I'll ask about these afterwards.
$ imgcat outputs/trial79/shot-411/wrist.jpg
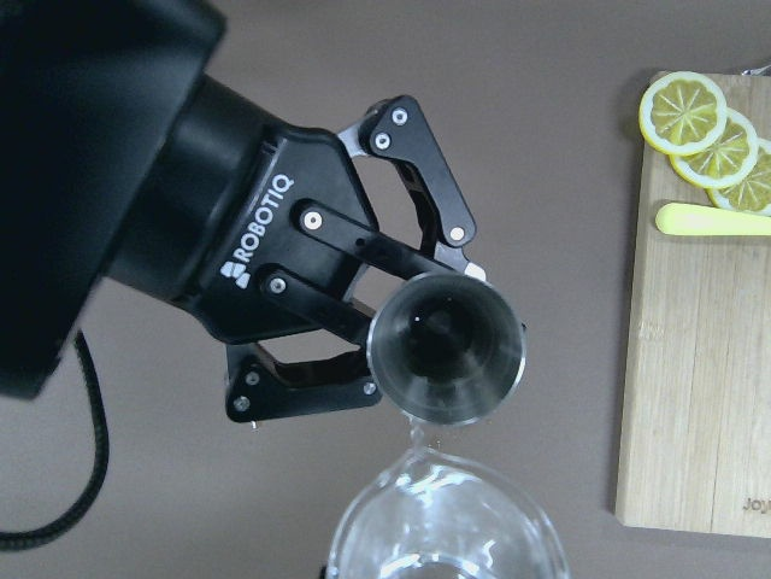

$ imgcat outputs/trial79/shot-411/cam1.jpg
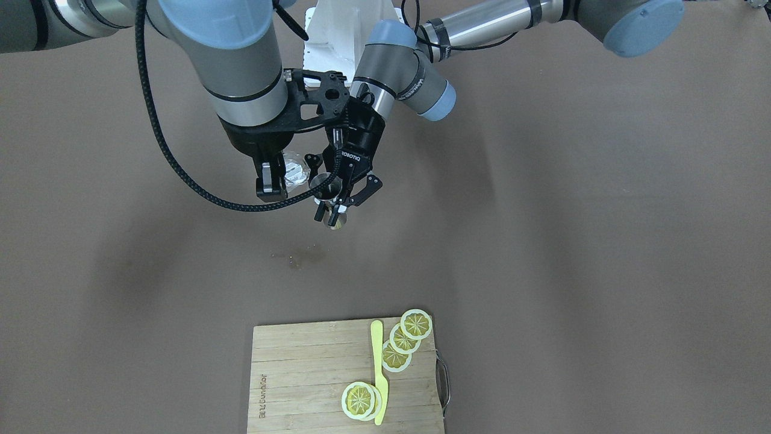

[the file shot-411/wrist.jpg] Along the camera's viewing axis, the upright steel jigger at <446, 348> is 21 cm out.
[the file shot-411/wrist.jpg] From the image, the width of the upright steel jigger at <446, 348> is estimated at 5 cm.
